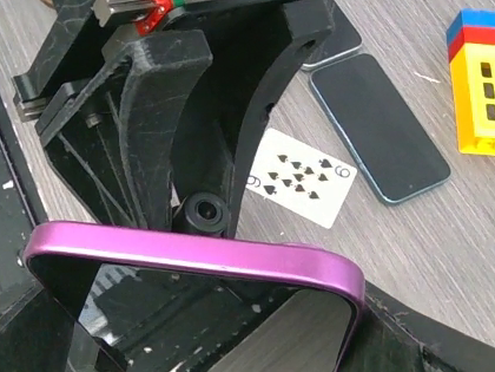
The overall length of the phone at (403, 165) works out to 14.5 cm.
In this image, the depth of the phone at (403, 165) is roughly 44.5 cm.
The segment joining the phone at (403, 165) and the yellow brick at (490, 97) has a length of 9.6 cm.
